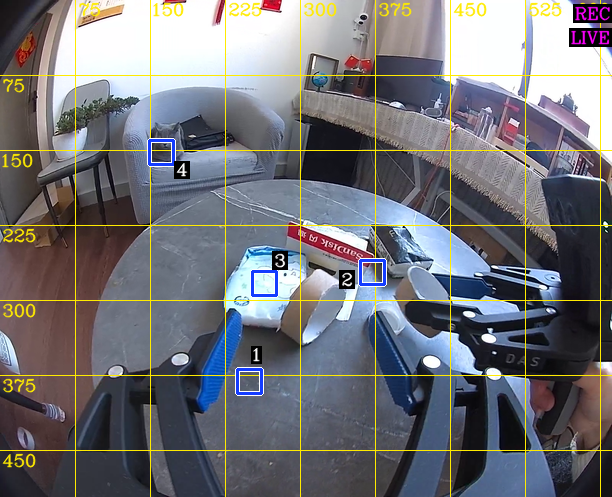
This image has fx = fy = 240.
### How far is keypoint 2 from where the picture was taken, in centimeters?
23.2 centimetres

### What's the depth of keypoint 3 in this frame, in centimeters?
16.7 centimetres

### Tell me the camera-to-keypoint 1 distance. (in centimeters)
12.8 centimetres

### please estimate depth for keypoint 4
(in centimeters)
73.1 centimetres

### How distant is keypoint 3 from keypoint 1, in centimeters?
7.0 centimetres

